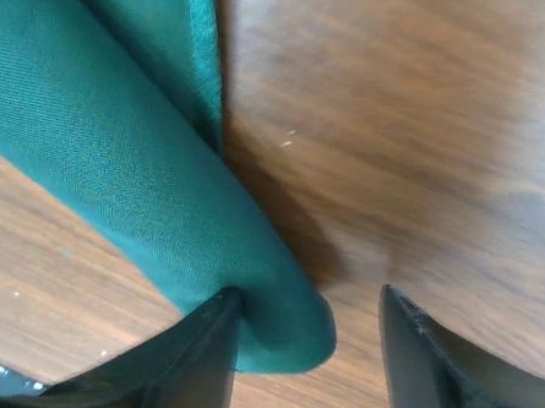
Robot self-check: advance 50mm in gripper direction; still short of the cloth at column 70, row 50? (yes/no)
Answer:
No.
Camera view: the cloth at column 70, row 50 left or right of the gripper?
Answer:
Left.
